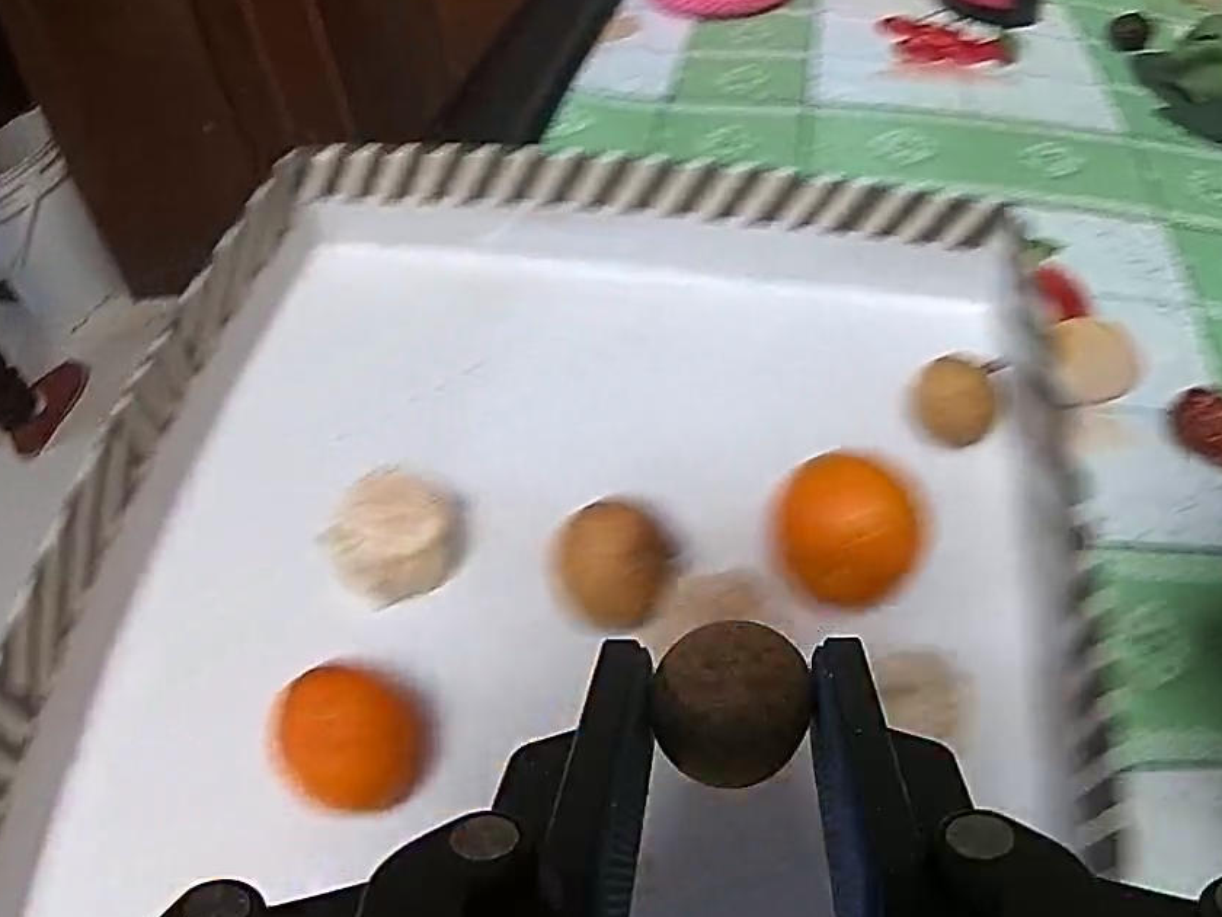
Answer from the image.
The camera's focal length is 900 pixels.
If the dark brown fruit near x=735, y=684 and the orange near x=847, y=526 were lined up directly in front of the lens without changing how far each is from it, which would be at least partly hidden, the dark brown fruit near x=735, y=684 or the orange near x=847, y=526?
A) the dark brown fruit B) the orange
B
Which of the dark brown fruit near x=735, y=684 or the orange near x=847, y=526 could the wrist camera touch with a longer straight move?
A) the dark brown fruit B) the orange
B
